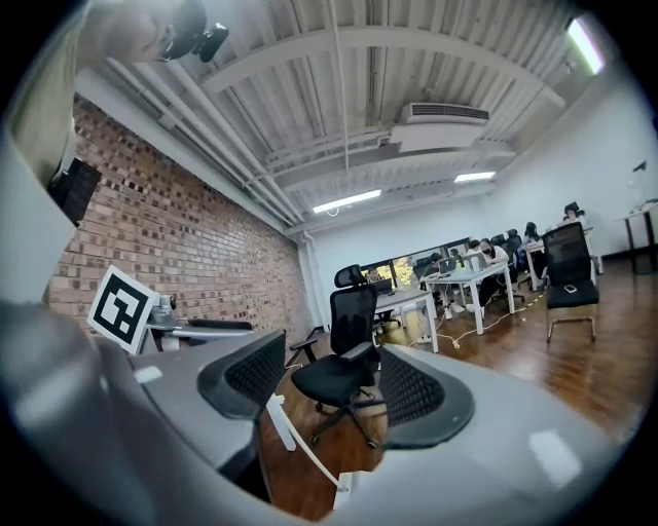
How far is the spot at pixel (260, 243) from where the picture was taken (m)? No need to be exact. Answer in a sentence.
The spot at pixel (260, 243) lies at roughly 2.24 meters from the camera.

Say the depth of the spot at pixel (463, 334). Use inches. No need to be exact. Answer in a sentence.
The range from the camera to the spot at pixel (463, 334) is 60 inches.

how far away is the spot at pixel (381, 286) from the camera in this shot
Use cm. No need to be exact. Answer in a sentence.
In camera coordinates, the spot at pixel (381, 286) has a depth of 232 centimeters.

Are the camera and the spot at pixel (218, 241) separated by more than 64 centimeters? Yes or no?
Yes.

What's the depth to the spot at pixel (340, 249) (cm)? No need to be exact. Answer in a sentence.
In this image, the depth of the spot at pixel (340, 249) is roughly 385 centimeters.

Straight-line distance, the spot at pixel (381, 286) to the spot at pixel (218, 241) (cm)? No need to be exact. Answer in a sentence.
Measured in 3D, the distance from the spot at pixel (381, 286) to the spot at pixel (218, 241) is 223 centimeters.

